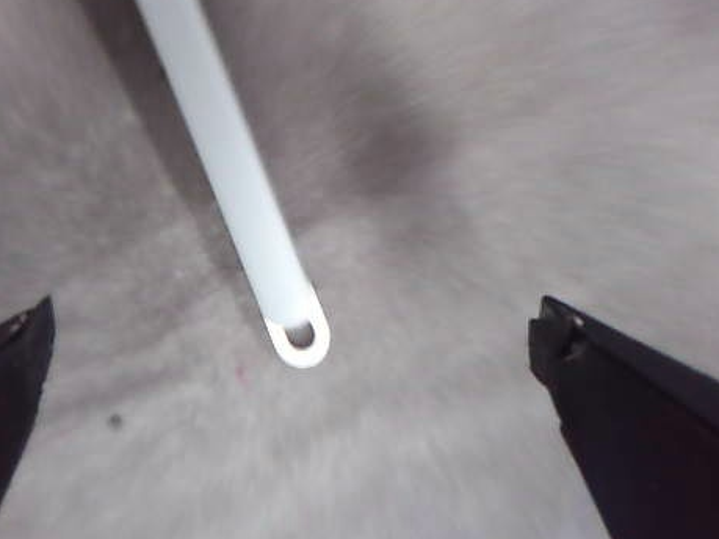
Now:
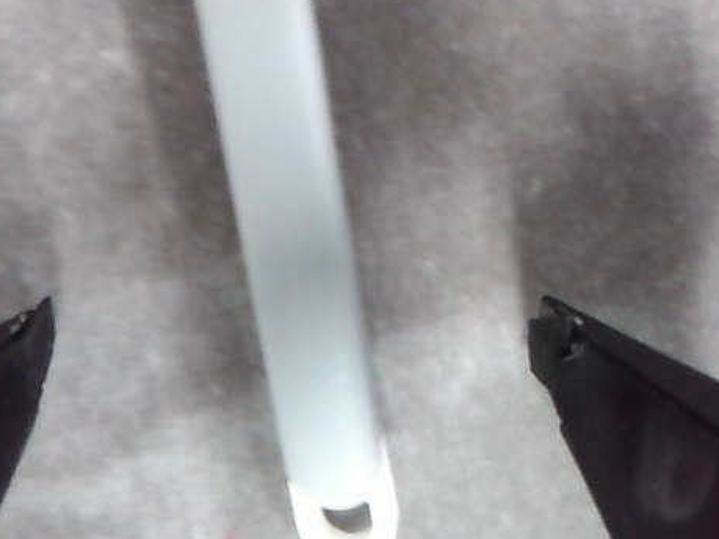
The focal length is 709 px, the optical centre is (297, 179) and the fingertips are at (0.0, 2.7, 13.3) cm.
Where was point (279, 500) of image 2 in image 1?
[263, 341]
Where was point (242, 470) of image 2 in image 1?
[239, 326]
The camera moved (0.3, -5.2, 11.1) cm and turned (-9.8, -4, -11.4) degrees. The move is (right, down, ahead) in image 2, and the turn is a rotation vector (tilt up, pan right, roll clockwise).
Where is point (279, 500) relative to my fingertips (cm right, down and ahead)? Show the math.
Same point in image 1: (263, 341)
Lens distortion: small
With the camera's turn undone = (263, 341) rotated by (9.8, 4, 11.4) degrees = (294, 213)
Shift in y = 213 − 500 = -287 px
Pixels from centre = 213 − 179 = 34 px
Depth = (focal length × move down − pixels from centre × move ahead) / shift = (709 × (-5.2) − 34 × 11.1) / (-287) = (-3686.8 − 377.4) / (-287) = -4064.2 / (-287) = 14.2 cm
Right of the camera = (x − centre x) × depth / focal length = (279 − 297) × 14.2 / 709 = -0.4 cm
Down from the camera = (y − centre y) × depth / focal length = (500 − 179) × 14.2 / 709 = 6.4 cm
Offset = (right, down, depth) − fingertips = (-0.4, 6.4, 14.2) − (0.0, 2.7, 13.3) = (-0.4, 3.7, 0.9) cm
Would closing now pinch that exact spot? no
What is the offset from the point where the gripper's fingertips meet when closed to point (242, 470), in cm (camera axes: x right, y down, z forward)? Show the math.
Same point in image 1: (239, 326)
Lens distortion: small
With the camera's turn undone = (239, 326) rotated by (9.8, 4, 11.4) degrees = (274, 194)
Shift in y = 194 − 470 = -276 px
Pixels from centre = 194 − 179 = 15 px
Depth = (focal length × move down − pixels from centre × move ahead) / shift = (709 × (-5.2) − 15 × 11.1) / (-276) = (-3686.8 − 166.5) / (-276) = -3853.3 / (-276) = 14.0 cm
Right of the camera = (x − centre x) × depth / focal length = (242 − 297) × 14.0 / 709 = -1.1 cm
Down from the camera = (y − centre y) × depth / focal length = (470 − 179) × 14.0 / 709 = 5.7 cm
Offset = (right, down, depth) − fingertips = (-1.1, 5.7, 14.0) − (0.0, 2.7, 13.3) = (-1.1, 3.0, 0.7) cm
Would closing now pinch that exact spot? no
